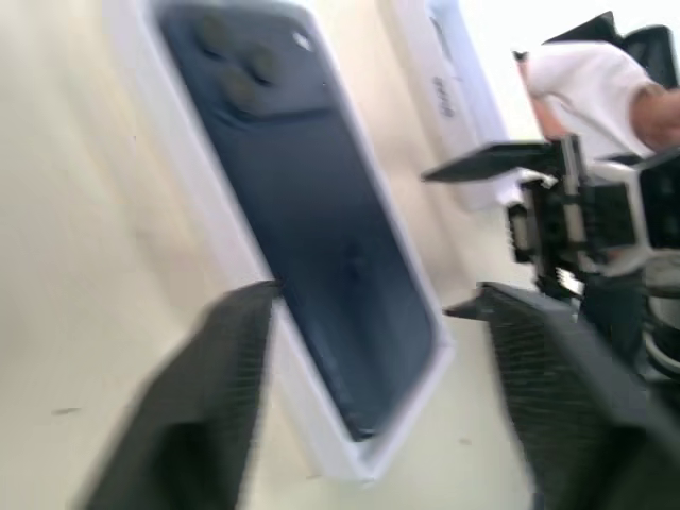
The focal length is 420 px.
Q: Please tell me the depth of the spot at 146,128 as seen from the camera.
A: about 13.9 centimetres
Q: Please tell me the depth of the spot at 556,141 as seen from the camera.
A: about 21.8 centimetres
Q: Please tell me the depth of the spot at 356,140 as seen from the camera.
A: about 19.6 centimetres
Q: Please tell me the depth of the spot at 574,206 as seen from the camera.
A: about 20.4 centimetres
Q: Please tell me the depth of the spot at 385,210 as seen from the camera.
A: about 20.3 centimetres
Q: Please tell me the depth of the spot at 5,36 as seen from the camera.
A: about 11.5 centimetres
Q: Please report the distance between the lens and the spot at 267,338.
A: about 8.8 centimetres
